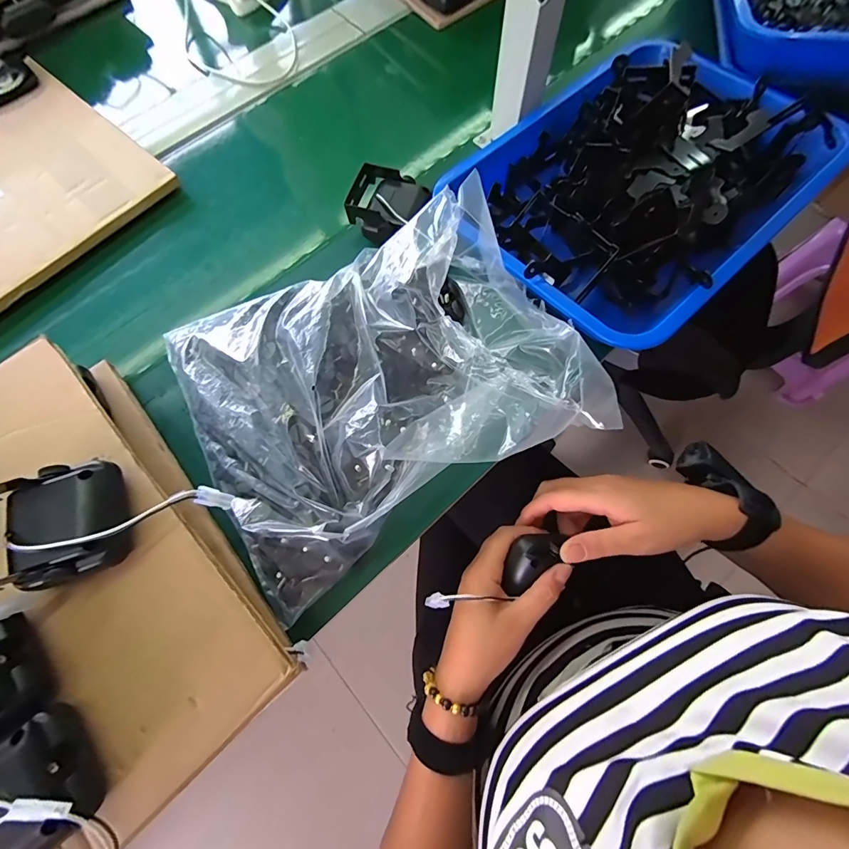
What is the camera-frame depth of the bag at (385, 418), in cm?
33.0
